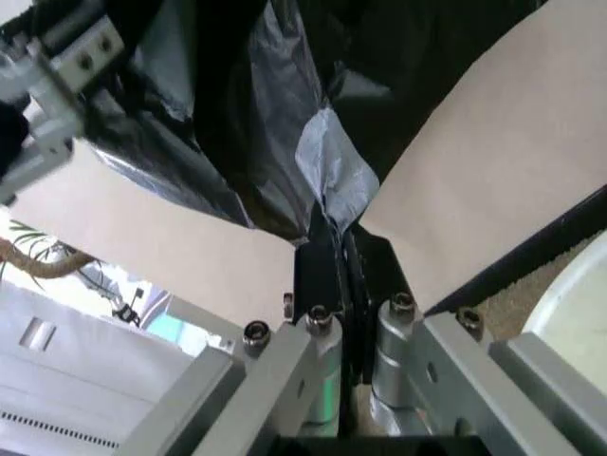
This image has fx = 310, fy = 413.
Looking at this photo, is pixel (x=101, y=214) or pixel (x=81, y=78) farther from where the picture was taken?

pixel (x=101, y=214)

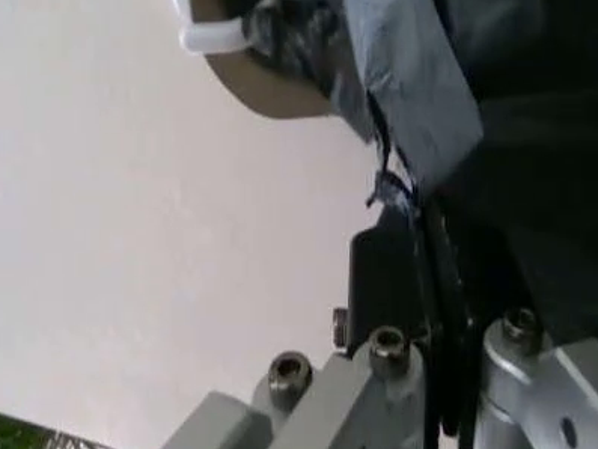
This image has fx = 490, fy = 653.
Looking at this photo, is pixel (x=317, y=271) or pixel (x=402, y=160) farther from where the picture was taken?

pixel (x=317, y=271)

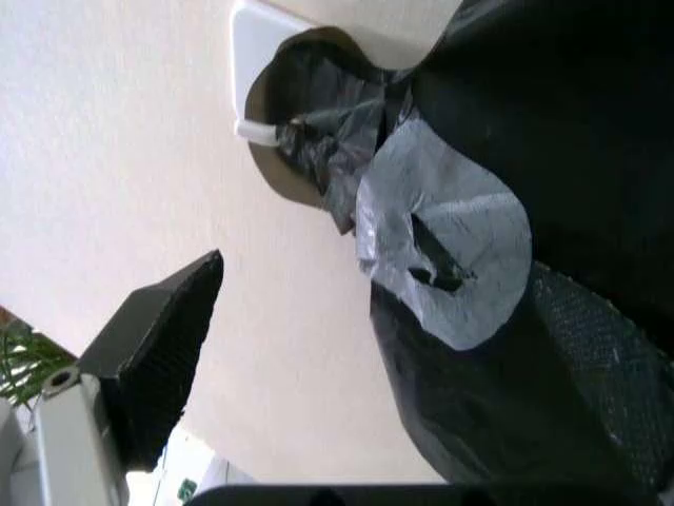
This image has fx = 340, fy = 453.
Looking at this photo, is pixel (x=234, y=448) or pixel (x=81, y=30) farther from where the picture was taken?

pixel (x=234, y=448)

